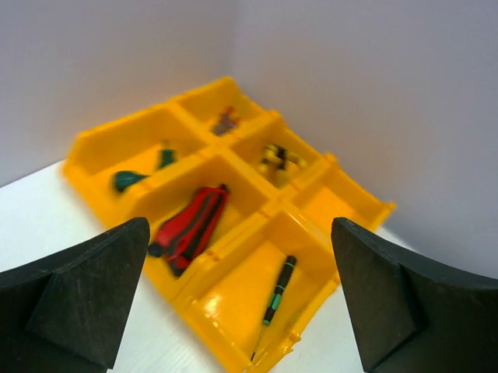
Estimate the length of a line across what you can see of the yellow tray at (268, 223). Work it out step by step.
Physical size ≈ 36.0 cm
Edge pixels: (105, 124), (325, 299)
Size in pixels = √((325 - 105)² + (299 - 124)²) = 281 px
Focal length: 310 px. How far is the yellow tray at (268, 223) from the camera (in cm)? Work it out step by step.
Depth = focal length × physical size / size in pixels = 310 × 36.0 / 281 = 39.7 cm
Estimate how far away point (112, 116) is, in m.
0.459
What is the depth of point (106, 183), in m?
0.439
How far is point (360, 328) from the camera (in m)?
0.113
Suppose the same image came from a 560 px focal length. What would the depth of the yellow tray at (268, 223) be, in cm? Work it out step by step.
Depth = focal length × physical size / size in pixels = 560 × 36.0 / 281 = 71.7 cm
